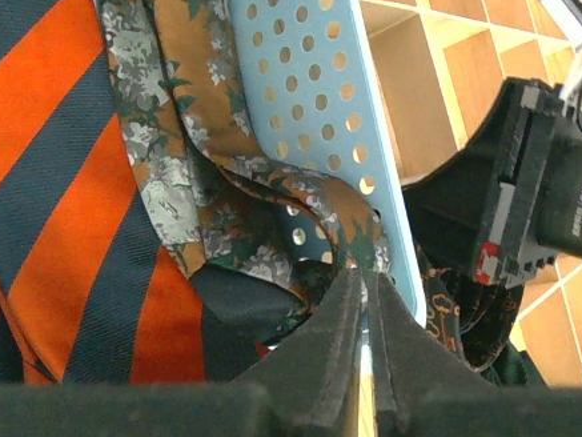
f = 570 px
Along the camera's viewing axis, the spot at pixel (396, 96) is 39.5cm out.
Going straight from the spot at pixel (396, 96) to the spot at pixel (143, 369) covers 26.7cm.
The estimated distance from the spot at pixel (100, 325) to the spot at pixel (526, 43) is 47.0cm.
